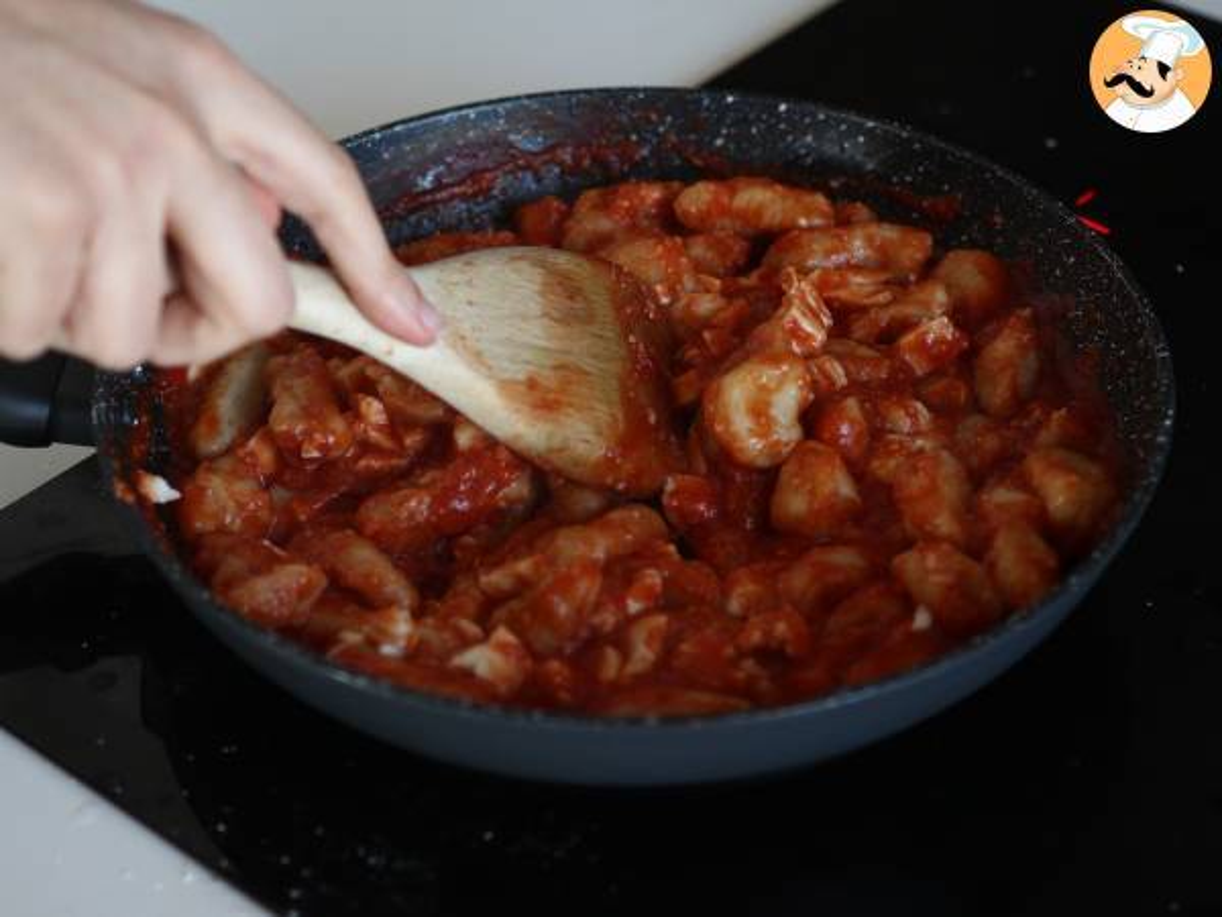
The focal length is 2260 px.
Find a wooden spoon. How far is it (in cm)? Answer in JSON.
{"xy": [530, 357], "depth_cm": 58.6}
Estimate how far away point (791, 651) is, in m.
0.538
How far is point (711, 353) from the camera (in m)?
0.622
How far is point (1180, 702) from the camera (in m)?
0.552
